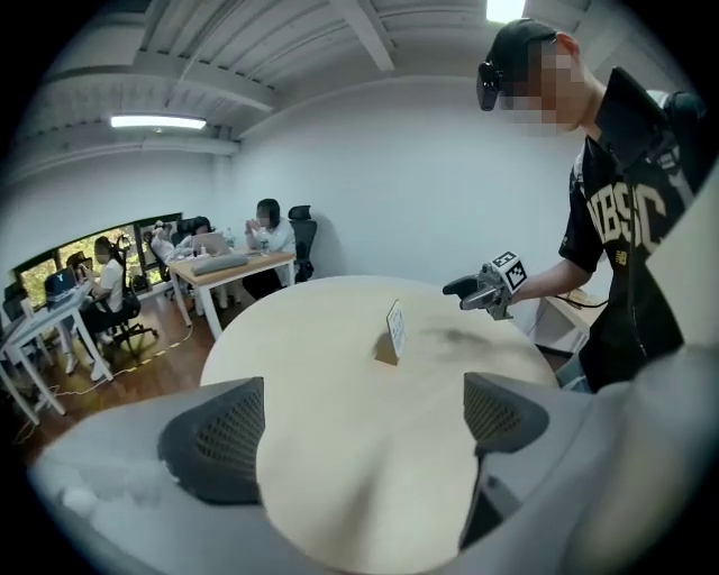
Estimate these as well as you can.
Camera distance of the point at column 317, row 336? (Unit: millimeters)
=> 427
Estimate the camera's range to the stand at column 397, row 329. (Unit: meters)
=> 0.363
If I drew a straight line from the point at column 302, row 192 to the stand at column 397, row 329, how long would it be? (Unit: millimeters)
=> 2161
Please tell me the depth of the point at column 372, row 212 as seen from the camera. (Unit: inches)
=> 64.5
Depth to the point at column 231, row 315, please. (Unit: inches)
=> 66.2
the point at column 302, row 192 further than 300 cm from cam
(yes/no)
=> no
